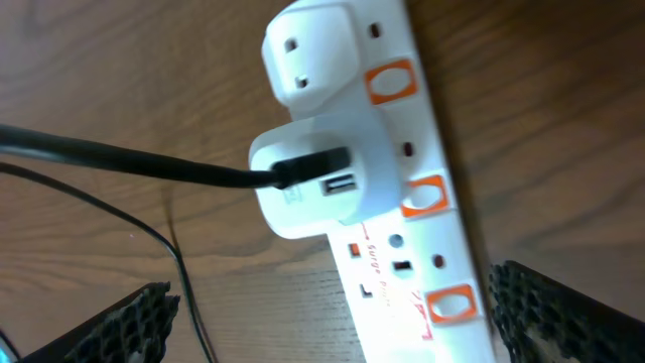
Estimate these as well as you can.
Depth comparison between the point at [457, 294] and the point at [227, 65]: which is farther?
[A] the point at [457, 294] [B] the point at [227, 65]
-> [B] the point at [227, 65]
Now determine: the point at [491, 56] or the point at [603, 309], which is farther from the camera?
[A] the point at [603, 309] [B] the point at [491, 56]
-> [B] the point at [491, 56]
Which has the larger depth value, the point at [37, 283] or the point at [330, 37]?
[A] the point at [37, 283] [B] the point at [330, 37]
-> [A] the point at [37, 283]
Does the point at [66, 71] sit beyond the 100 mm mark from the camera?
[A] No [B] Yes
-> [B] Yes
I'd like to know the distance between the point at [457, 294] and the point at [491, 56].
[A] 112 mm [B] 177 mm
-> [A] 112 mm
